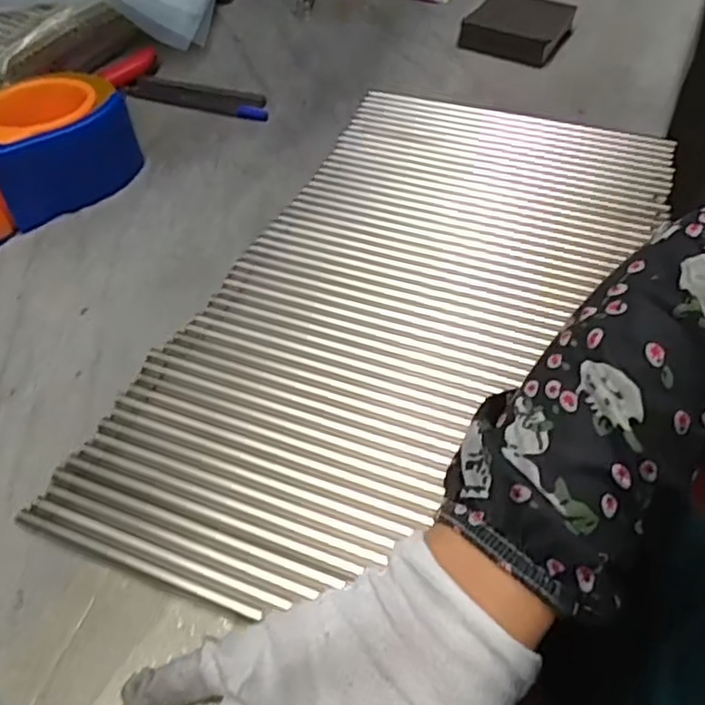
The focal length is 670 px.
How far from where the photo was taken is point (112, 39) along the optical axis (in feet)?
1.762

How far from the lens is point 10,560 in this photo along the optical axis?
31.0 cm

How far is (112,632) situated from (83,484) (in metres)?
0.072

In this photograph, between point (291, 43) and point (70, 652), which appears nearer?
point (70, 652)

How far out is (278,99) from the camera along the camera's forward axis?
52.4cm

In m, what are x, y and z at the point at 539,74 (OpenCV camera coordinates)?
(0.153, -0.228, 0.535)

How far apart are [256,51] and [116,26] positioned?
4.61 inches

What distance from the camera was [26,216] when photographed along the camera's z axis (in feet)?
1.444

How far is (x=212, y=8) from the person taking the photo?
0.589 meters

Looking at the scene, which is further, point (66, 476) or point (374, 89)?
point (374, 89)

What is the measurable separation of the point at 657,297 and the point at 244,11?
0.508m

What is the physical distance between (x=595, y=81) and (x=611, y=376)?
36.7 cm

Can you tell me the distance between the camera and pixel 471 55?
54.7cm

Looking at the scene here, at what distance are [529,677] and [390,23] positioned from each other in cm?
54.3

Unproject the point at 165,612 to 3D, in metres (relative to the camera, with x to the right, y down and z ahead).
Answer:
(-0.081, 0.113, 0.296)

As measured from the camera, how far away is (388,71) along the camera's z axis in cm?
52.9

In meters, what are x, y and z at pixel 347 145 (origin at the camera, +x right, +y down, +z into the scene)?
(-0.004, -0.154, 0.485)

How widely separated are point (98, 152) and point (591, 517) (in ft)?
1.250

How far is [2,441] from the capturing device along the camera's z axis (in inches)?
13.61

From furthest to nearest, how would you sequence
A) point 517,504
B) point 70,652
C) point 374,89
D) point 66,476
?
point 374,89 > point 66,476 > point 70,652 > point 517,504

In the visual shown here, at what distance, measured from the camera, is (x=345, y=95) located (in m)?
0.521

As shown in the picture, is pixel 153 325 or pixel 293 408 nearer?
pixel 293 408

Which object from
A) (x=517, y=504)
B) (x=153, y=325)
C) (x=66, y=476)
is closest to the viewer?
(x=517, y=504)
